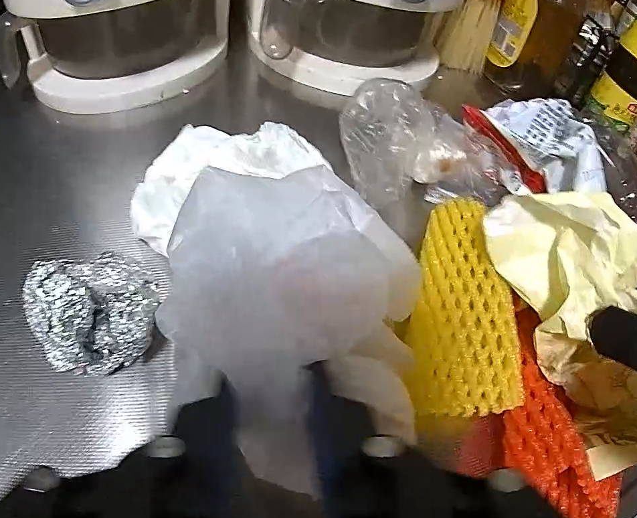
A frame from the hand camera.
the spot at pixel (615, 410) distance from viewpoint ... 132 millimeters.
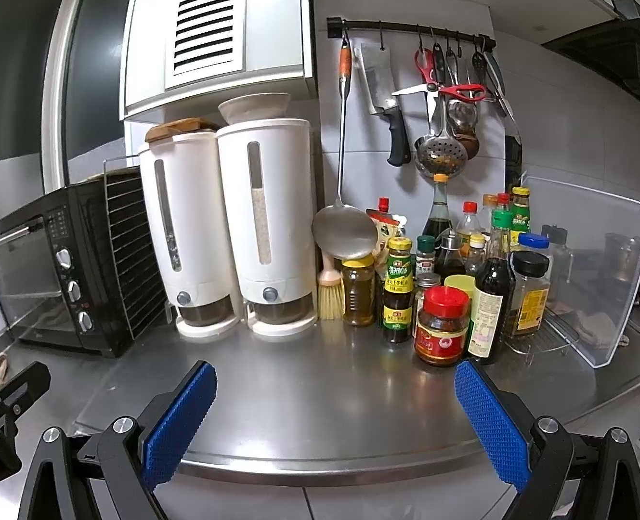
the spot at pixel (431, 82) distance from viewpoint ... 498 millimeters.
